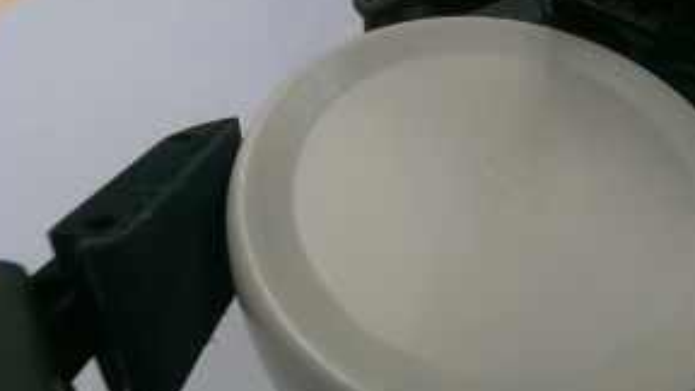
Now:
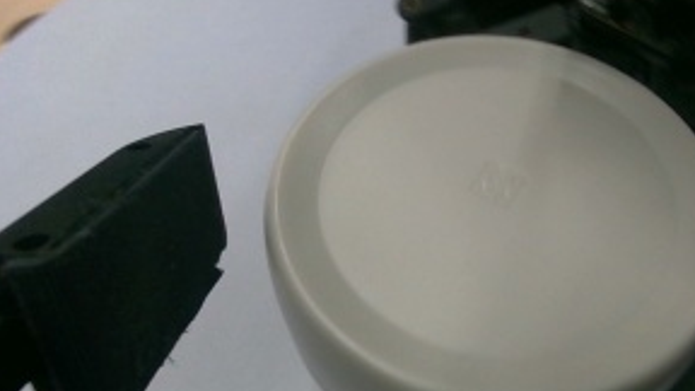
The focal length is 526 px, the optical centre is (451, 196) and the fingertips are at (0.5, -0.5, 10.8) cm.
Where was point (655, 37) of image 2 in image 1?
[637, 14]
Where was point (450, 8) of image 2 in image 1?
[410, 0]
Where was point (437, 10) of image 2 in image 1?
[397, 3]
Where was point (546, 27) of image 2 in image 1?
[520, 12]
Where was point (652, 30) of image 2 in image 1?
[633, 6]
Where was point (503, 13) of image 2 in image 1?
[466, 4]
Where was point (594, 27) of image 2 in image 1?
[571, 9]
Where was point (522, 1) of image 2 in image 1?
out of view
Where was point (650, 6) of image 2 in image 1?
out of view
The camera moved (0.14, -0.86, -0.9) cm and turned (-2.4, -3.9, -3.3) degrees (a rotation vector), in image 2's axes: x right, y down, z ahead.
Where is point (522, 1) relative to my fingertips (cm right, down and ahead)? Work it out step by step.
In image 1: out of view, so can't triangulate
Estimated depth ≈ 14.8 cm
Right of the camera = (x − centre x) × depth / focal length = (522 − 451) × 14.8 / 526 = 2.0 cm
Down from the camera = (y − centre y) × depth / focal length = (1 − 196) × 14.8 / 526 = -5.5 cm
From the fingertips = (right, down, depth) − fingertips = (2.0, -5.5, 14.8) − (0.5, -0.5, 10.8) = (1.5, -5.0, 4.0) cm
Between the fingers? no
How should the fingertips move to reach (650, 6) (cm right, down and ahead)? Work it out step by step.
In image 1: out of view, so can't triangulate
Estimated depth ≈ 11.7 cm
Right of the camera = (x − centre x) × depth / focal length = (650 − 451) × 11.7 / 526 = 4.4 cm
Down from the camera = (y − centre y) × depth / focal length = (6 − 196) × 11.7 / 526 = -4.2 cm
From the fingertips = (right, down, depth) − fingertips = (4.4, -4.2, 11.7) − (0.5, -0.5, 10.8) = (3.9, -3.7, 0.9) cm
Between the fingers? no
